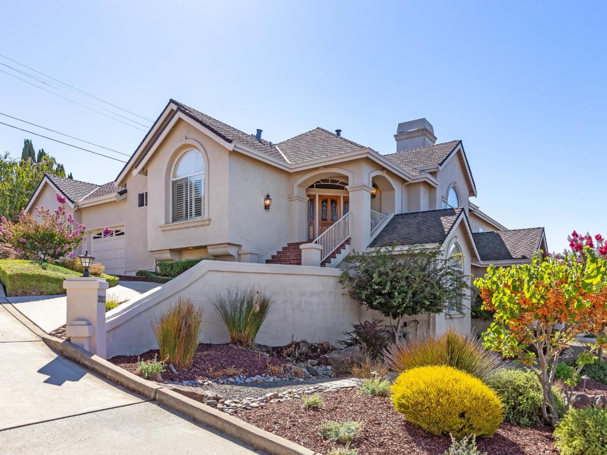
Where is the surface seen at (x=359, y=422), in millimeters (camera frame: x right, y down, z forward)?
(625, 2167, 5118)

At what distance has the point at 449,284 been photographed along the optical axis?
13131mm

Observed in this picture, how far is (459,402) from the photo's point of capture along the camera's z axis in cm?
487

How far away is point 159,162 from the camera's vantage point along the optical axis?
16550 millimetres

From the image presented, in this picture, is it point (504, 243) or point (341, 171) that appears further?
point (504, 243)

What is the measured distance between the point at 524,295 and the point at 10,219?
26253 mm

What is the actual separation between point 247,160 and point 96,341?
28.9 ft

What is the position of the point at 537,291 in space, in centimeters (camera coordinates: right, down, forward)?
(277, 75, 547)

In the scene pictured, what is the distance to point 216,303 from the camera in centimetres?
981

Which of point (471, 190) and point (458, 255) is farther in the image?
point (471, 190)

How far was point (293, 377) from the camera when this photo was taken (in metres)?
8.17

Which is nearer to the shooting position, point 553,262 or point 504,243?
point 553,262

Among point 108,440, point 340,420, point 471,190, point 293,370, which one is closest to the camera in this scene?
point 108,440

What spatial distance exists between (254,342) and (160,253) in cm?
824

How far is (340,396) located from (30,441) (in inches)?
146

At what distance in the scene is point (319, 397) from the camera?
593 centimetres

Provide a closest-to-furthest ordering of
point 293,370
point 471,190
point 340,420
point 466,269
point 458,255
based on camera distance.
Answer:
1. point 340,420
2. point 293,370
3. point 458,255
4. point 466,269
5. point 471,190

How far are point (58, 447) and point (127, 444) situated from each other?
59 cm

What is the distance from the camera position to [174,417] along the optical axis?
5124 mm

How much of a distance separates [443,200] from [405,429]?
52.2 feet

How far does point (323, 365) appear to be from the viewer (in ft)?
30.8

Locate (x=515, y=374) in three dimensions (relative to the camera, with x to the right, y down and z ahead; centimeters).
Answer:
(294, 204, 641)

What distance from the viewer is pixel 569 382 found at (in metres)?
5.75
